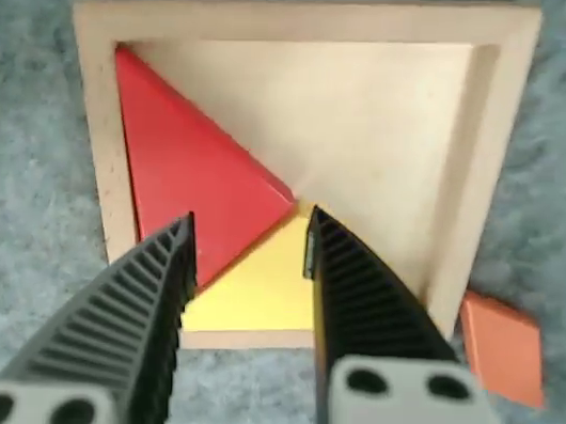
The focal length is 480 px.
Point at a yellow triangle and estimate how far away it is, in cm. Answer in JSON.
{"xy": [262, 295], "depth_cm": 17.3}
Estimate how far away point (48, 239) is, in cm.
17.0
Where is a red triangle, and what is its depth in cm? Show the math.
Pixel: (188, 167)
Opposite edges: (135, 208), (211, 121)
Apparent span = √((211 − 135)² + (208 − 121)²) = 116 px
True span ≈ 3.8 cm
Distance = focal length × true span ÷ apparent span = 480 × 3.8 ÷ 116 = 15.7 cm
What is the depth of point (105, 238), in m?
0.170
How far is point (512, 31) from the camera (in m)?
0.132
